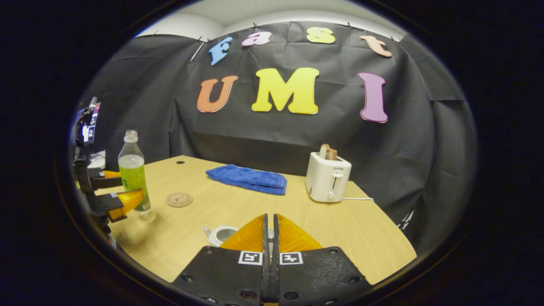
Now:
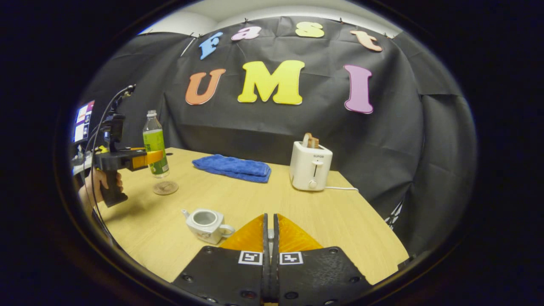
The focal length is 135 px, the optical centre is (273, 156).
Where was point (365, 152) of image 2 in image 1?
[379, 162]
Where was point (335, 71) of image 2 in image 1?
[349, 79]
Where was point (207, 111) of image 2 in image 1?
[220, 119]
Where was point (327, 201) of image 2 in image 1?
[345, 213]
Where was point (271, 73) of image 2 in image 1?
[285, 81]
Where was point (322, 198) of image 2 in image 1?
[340, 209]
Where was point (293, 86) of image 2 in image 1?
[309, 95]
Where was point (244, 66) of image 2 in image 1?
[257, 73]
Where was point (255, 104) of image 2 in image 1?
[270, 113]
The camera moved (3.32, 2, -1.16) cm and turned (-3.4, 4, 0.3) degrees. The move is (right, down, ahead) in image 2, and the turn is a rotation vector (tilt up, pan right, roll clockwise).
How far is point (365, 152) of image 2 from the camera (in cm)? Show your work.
Match in image 1: (379, 162)
Lens distortion: too large to triangulate
Depth by eye ≈ 58.1 cm
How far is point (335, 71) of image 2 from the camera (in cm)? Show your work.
Match in image 1: (349, 79)
Lens distortion: too large to triangulate
Depth by eye ≈ 50.4 cm
